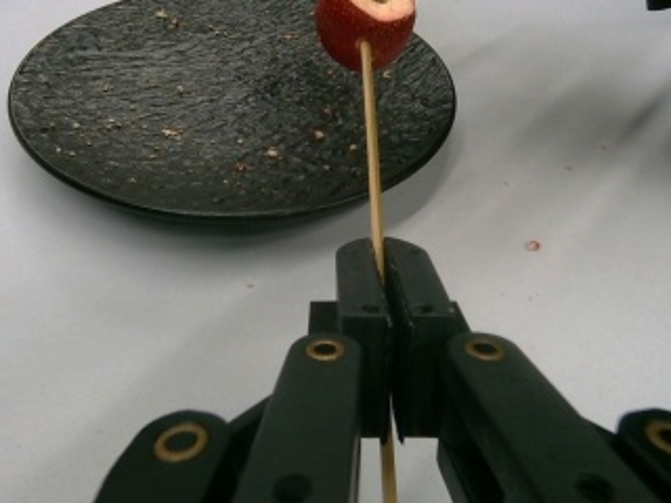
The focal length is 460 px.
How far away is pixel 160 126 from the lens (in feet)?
0.686

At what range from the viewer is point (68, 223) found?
182mm

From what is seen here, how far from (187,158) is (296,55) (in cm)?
10.7

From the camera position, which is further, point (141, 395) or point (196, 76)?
point (196, 76)

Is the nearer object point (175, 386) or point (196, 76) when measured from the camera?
point (175, 386)

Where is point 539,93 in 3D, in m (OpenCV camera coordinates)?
(0.126, -0.097, 0.279)

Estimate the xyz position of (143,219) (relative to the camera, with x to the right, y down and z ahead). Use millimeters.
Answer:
(-79, -13, 187)

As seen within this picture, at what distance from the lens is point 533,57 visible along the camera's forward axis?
1.013 feet

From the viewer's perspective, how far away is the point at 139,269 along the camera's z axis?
170 millimetres

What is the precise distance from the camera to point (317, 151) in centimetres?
20.5

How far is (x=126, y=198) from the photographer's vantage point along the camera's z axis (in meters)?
0.161

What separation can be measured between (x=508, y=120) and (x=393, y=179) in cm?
11.5

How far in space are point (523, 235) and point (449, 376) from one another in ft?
0.481

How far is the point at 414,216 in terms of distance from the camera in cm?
20.0

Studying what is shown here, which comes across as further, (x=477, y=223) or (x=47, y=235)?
(x=477, y=223)

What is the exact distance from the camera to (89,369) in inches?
5.66

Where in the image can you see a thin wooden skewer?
(370, 147)

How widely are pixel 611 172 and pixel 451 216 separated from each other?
97mm
